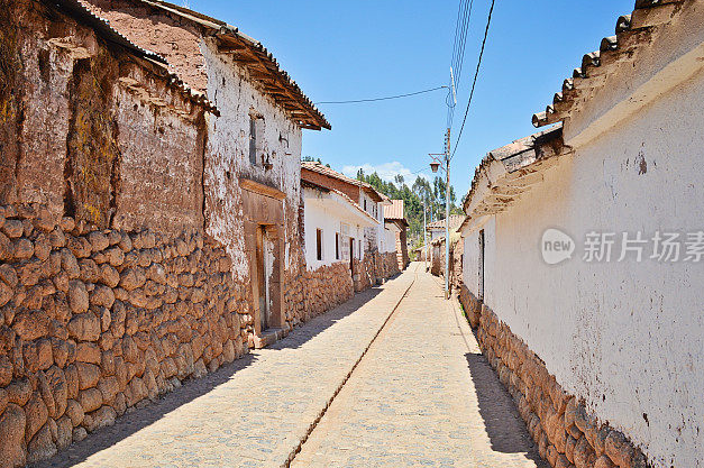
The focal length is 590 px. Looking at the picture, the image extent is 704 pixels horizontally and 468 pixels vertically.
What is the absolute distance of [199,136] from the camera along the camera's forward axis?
28.1 feet

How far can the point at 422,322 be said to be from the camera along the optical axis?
15375 millimetres

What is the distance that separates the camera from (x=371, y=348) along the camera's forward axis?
1126cm

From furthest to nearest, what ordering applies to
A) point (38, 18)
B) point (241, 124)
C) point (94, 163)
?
point (241, 124) → point (94, 163) → point (38, 18)

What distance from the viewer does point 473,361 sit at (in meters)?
9.93

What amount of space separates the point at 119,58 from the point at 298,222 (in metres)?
8.56

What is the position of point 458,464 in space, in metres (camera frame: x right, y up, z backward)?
(0.93, -2.01, -5.15)

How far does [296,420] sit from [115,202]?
3.03 metres

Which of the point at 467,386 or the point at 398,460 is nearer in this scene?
the point at 398,460

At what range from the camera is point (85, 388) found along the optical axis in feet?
17.5

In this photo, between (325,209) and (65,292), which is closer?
(65,292)

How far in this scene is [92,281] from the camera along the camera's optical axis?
5.73 m

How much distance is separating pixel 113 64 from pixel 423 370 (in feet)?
20.0

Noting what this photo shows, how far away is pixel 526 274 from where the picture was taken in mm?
6850

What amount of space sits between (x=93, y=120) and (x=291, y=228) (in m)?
8.00

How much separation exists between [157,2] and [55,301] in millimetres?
5537

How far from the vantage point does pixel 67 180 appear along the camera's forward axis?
551cm

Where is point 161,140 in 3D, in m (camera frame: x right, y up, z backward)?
(-2.39, 1.16, -7.39)

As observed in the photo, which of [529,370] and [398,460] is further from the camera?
[529,370]

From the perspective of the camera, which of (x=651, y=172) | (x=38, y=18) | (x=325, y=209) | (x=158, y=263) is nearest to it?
(x=651, y=172)

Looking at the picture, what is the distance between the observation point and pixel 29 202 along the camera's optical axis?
4919mm

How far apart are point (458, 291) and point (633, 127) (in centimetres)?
1843

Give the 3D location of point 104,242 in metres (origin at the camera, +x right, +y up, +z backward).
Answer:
(-2.52, -0.09, -5.99)
